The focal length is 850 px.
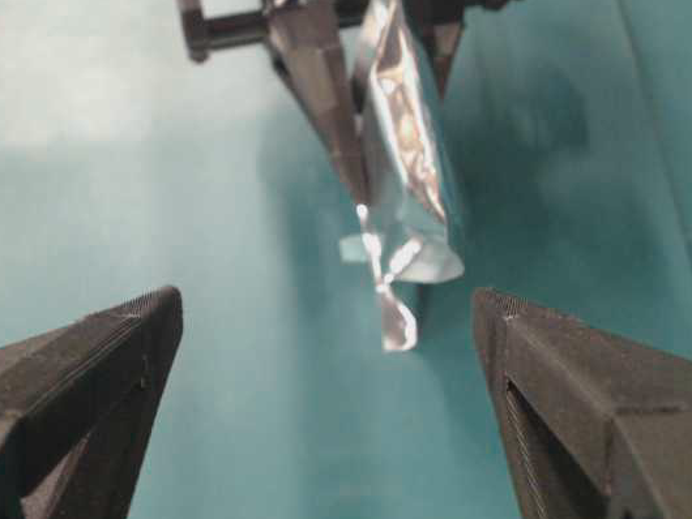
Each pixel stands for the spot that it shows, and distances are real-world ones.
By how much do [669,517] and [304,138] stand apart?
36.5 centimetres

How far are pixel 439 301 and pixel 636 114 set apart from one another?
0.444ft

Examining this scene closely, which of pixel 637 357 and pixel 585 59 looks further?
pixel 585 59

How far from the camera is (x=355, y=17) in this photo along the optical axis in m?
0.356

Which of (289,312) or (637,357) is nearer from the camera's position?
(637,357)

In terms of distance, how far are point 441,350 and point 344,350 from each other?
0.044 m

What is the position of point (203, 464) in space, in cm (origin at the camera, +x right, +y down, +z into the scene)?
(-6.3, 9.0, 37.0)

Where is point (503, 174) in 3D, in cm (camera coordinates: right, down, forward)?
(7.5, -4.1, 40.9)

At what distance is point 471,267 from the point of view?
0.393m

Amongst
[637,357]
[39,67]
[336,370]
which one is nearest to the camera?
[637,357]

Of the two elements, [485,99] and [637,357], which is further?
[485,99]

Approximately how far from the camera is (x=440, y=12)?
1.153 ft

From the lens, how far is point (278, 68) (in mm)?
359

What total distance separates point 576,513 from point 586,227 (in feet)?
0.958

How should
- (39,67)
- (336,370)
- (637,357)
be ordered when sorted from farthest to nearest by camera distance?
1. (39,67)
2. (336,370)
3. (637,357)

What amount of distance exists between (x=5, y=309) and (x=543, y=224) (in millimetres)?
259

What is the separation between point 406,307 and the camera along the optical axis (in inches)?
15.23

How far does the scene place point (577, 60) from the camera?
16.82 inches

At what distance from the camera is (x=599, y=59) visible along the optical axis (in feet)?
1.399

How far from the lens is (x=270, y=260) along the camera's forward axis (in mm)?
402

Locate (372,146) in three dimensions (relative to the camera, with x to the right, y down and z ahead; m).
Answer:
(0.010, -0.042, 0.319)

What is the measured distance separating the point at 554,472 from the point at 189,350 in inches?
11.23

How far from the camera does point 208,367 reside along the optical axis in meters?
0.386
